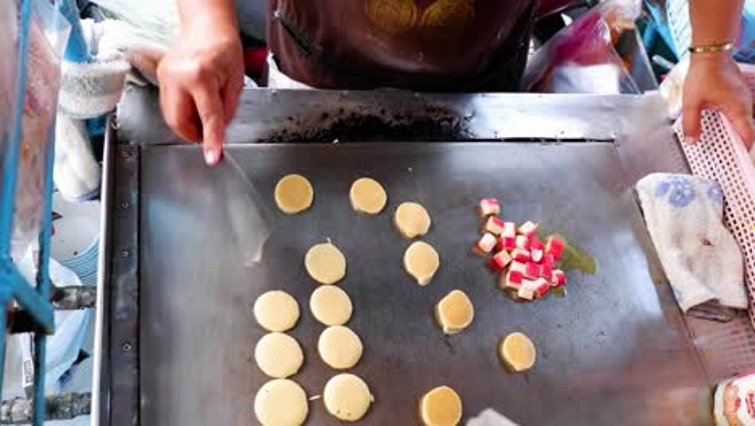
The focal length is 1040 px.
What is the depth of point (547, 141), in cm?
138.5
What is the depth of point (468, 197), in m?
1.319
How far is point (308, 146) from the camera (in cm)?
131.9
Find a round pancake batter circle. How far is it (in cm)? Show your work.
Position in the image: (278, 355)
Endpoints: (257, 342), (299, 368)
Size in the image = sqrt((299 - 257)^2 + (368 - 342)^2) = 49 px
Real size ≈ 5.5 cm
Distance from the camera = focal length * real size / size in the image = 1040 * 5.5 / 49 = 116.7 cm
